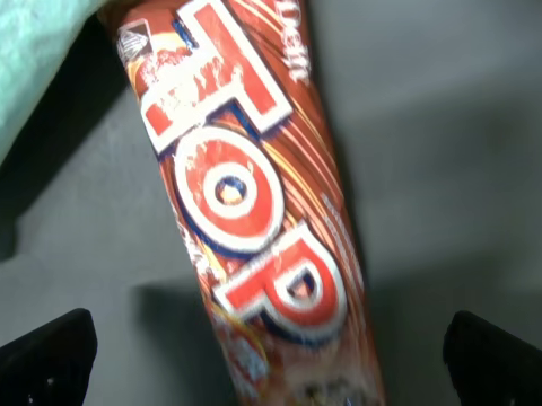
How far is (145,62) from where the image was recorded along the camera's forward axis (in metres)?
0.081

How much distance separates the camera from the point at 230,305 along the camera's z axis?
0.090 meters

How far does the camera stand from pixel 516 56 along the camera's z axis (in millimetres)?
101

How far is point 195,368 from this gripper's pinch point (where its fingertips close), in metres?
0.032

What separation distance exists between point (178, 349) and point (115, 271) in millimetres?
30

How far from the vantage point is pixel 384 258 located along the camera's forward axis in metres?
0.109

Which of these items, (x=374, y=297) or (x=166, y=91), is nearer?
(x=166, y=91)

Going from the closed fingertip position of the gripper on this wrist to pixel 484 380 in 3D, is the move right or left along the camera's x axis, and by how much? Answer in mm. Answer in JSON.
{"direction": "right", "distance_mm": 49}

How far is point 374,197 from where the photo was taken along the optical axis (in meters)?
0.105

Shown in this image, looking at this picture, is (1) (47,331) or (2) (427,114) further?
(2) (427,114)

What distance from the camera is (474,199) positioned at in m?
0.108

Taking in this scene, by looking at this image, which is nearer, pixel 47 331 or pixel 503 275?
pixel 47 331

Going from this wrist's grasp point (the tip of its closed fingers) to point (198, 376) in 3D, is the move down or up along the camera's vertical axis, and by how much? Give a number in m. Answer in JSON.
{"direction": "down", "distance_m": 0.020}

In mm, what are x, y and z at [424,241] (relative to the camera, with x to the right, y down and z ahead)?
(45, 12, 109)

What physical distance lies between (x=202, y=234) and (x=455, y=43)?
0.278 ft

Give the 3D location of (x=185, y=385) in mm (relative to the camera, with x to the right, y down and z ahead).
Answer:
(-27, 57, 113)

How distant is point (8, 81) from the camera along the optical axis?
0.072 metres

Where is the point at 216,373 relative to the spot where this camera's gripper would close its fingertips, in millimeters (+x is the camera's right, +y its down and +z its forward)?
(-15, 19, 18)

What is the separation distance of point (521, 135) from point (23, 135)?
139 mm

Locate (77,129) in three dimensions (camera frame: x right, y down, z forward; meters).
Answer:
(-0.052, -0.020, 0.098)

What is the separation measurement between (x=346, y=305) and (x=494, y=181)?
58mm

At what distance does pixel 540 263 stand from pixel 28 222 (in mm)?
153

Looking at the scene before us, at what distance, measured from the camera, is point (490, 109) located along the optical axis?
10.4cm

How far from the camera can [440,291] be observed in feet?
0.370

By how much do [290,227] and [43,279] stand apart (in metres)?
0.074
